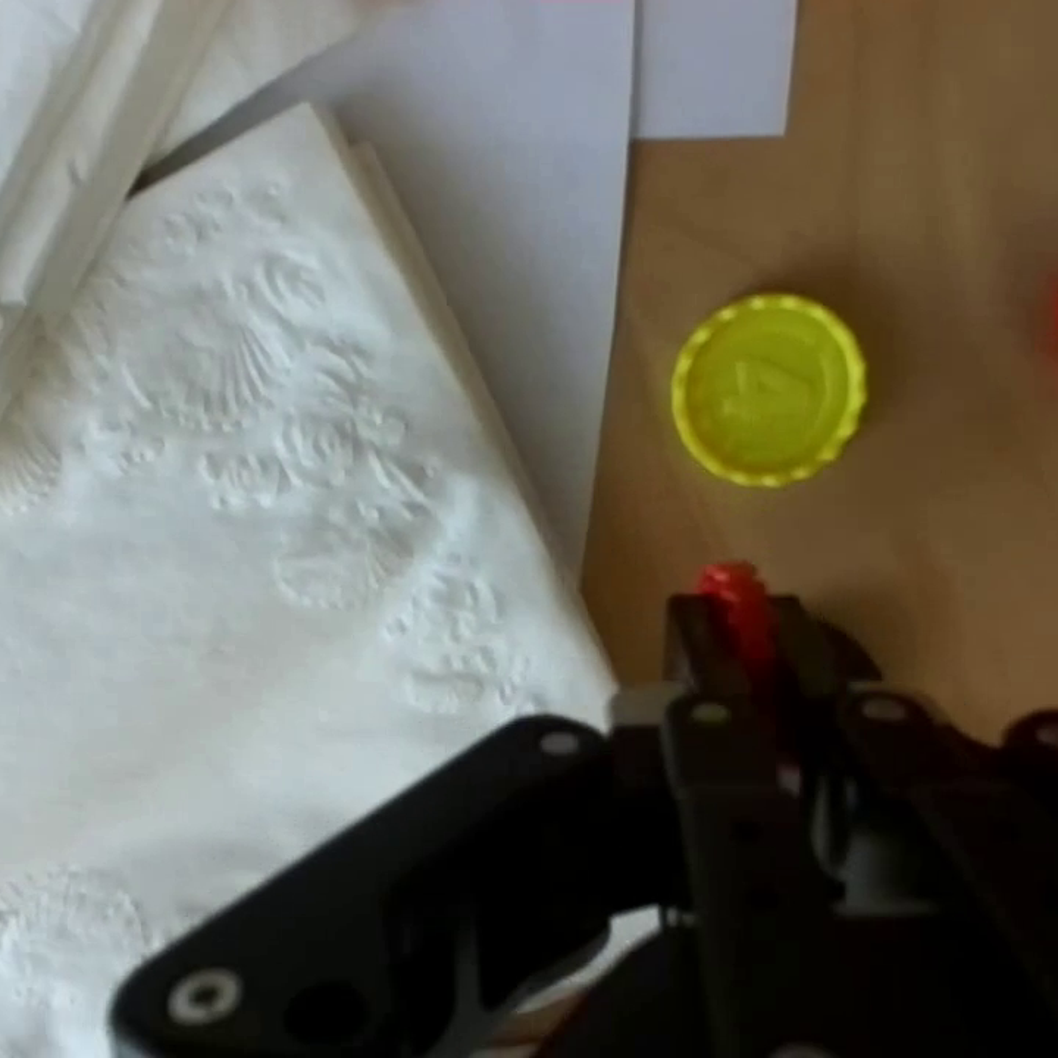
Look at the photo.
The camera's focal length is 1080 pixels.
Compared with 2 cm, is the yellow cap at 772,369 narrower? Yes or no?
Answer: No
In this photo, would you say the white paper at 713,97 is down or up from the yellow cap at 772,369?
Answer: Up
